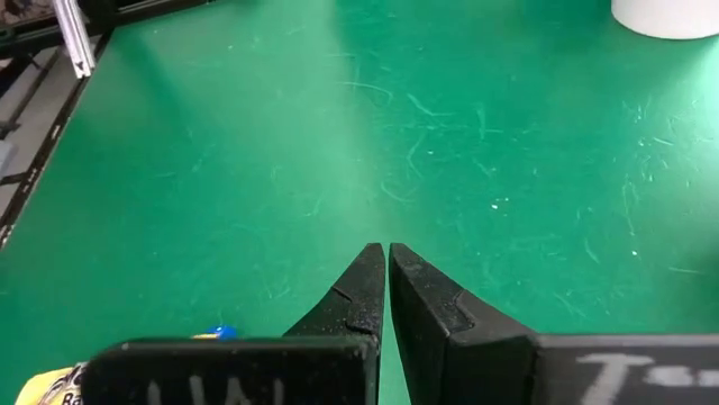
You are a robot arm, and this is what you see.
(1) How far is the spot at (404, 163) located from the spot at (571, 221), in centimetres? Answer in a sentence.
Solution: The spot at (571, 221) lies at a distance from the spot at (404, 163) of about 12.6 cm.
(2) Between the spot at (404, 163) and the spot at (571, 221), which is at greater depth? Answer in a sentence.
Solution: In terms of distance to the camera, between the spot at (404, 163) and the spot at (571, 221) the larger belongs to the spot at (404, 163).
(3) The spot at (409, 218) and the spot at (201, 65): which one is nearer to the camera? Answer in a sentence.
Solution: The spot at (409, 218) and the spot at (201, 65) differ in depth, and the closer of them is the spot at (409, 218).
